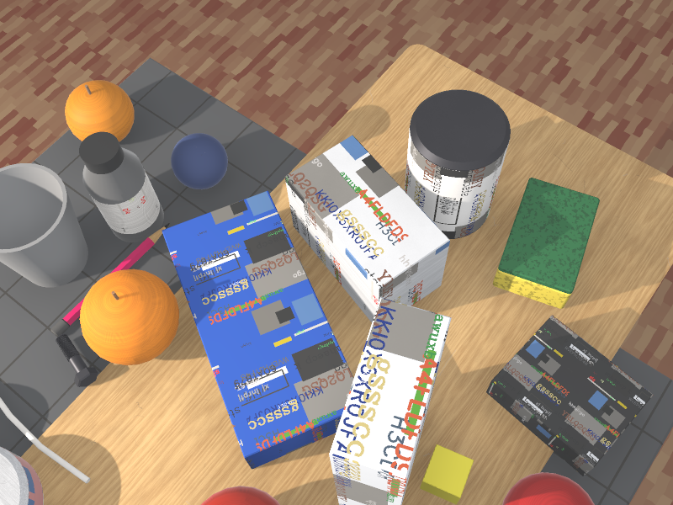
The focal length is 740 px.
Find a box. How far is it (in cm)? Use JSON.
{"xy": [569, 395], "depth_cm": 52.8}
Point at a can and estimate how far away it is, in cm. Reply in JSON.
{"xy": [456, 158], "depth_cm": 53.0}
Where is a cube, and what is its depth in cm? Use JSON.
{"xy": [447, 474], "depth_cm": 50.8}
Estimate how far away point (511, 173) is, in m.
0.653
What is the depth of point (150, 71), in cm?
72.6
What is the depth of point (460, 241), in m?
0.623
